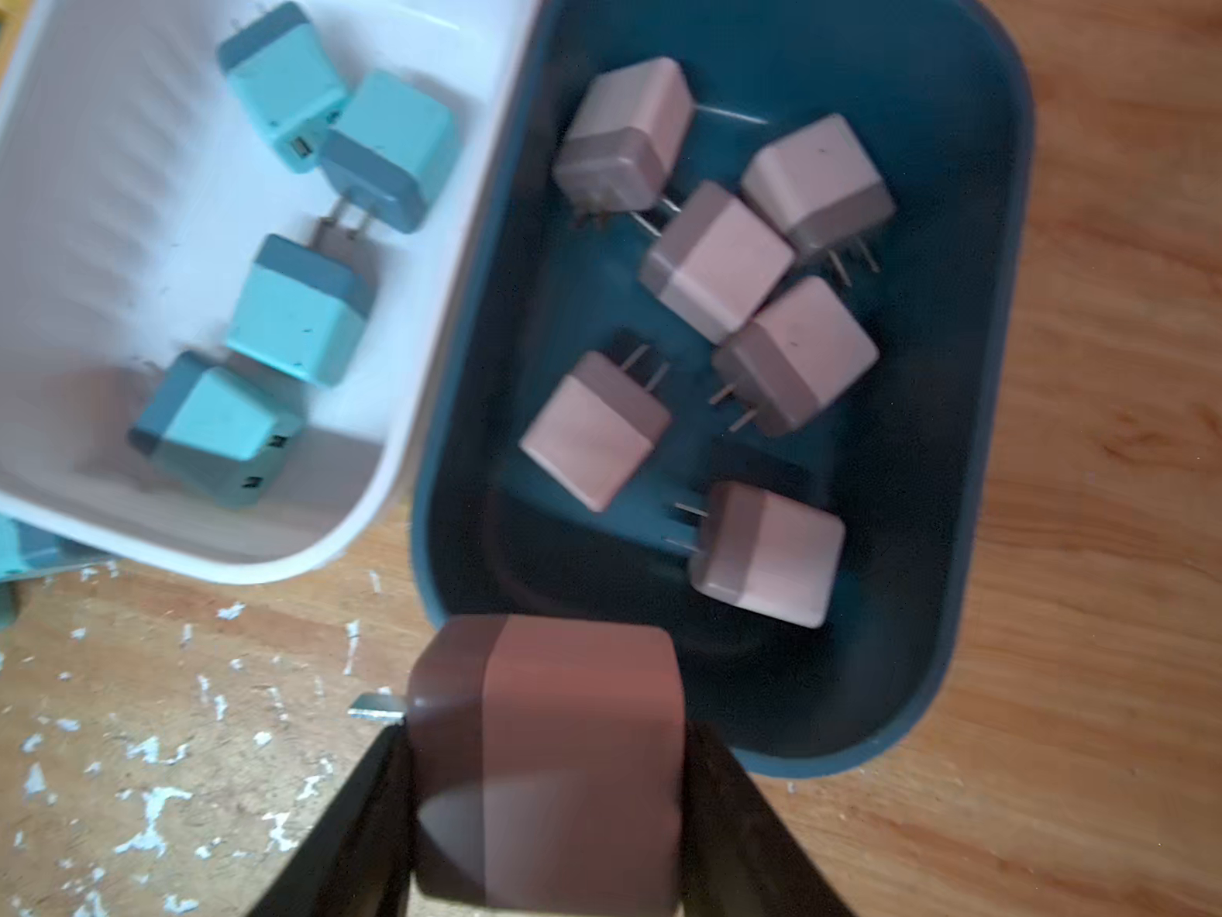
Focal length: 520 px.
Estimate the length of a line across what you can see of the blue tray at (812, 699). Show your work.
Real size ≈ 16.5 cm
Opposite edges: (458, 319), (993, 409)
Size in the image = √((993 - 458)² + (409 - 319)²) = 543 px
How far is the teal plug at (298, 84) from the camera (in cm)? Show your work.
Real size ≈ 3.8 cm
Opposite edges: (250, 116), (331, 64)
Size in the image = √((331 - 250)² + (116 - 64)²) = 96 px
Distance = focal length · real size / size in the image = 520 · 3.8 / 96 = 20.6 cm
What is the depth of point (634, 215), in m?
0.22
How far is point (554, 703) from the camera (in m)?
0.08
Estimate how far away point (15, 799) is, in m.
0.21
